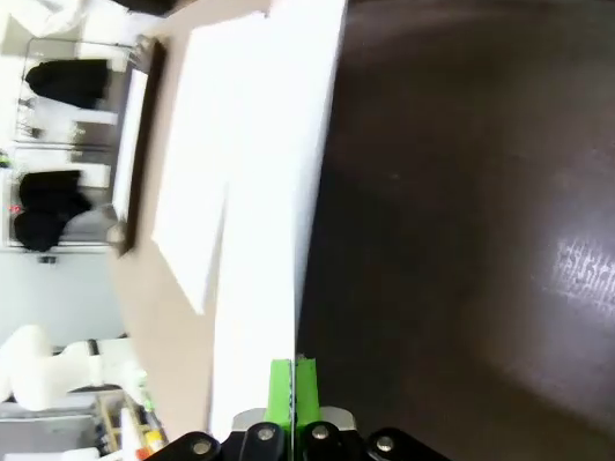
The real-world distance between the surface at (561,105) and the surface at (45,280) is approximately 17 ft.
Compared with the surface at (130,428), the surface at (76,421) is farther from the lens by 10 ft.
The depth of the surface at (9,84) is 11 ft.
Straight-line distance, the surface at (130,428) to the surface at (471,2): 5 ft.
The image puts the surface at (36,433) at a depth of 12 ft.
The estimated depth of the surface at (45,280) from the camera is 14 ft.
